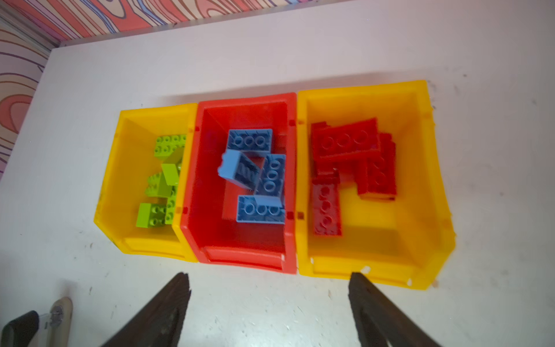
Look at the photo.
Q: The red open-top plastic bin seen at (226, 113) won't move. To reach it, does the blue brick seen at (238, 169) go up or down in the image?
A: Up.
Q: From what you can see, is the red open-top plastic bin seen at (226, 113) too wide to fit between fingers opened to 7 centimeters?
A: Yes.
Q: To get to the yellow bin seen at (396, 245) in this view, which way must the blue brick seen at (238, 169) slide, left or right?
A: Right.
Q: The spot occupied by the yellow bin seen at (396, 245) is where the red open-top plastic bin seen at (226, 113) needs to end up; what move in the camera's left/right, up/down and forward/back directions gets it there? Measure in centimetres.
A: 19.5 centimeters right, 14.4 centimeters down, 2.2 centimeters back.
